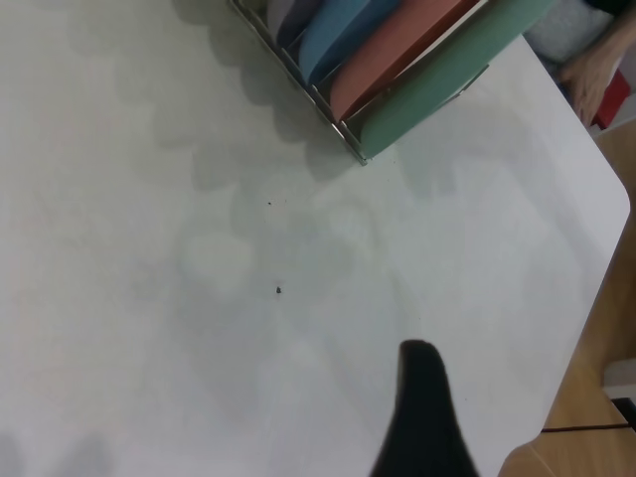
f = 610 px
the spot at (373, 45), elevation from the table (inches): 4.9
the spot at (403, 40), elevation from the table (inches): 5.7
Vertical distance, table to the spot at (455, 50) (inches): 6.1
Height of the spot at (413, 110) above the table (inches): 4.2
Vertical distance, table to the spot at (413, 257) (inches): 0.0
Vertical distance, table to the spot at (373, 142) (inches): 2.2
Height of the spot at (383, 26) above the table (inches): 5.3
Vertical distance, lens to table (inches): 13.9
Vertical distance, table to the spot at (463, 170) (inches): 0.0
